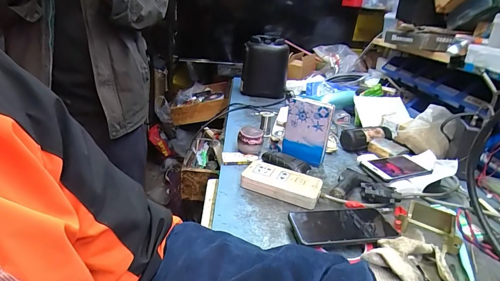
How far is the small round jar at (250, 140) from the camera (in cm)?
71.6
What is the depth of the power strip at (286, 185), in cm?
57.3
